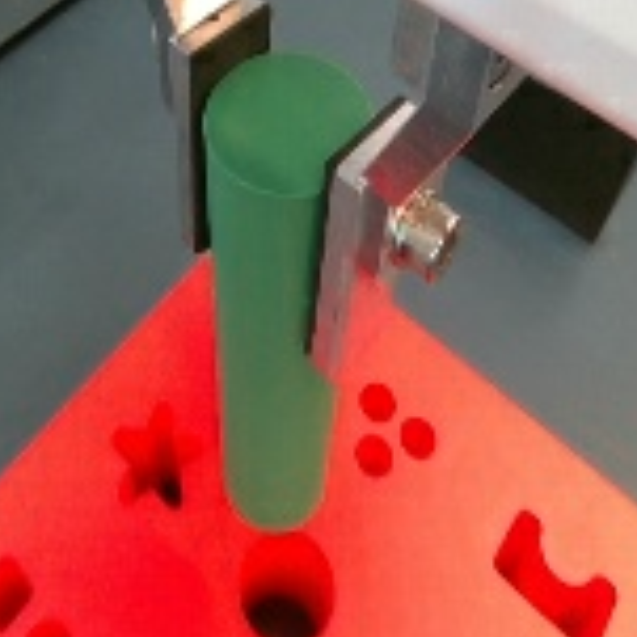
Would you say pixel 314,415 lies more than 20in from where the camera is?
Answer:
No
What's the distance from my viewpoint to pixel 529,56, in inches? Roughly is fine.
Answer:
I'd say 3in.
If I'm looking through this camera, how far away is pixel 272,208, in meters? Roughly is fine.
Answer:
It's about 0.12m away.
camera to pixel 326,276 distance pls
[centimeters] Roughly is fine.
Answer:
Roughly 12cm.
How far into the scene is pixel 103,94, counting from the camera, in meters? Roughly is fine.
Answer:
That's 0.43m.
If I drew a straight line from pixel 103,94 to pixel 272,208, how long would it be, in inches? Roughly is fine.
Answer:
Around 14in, point to point.
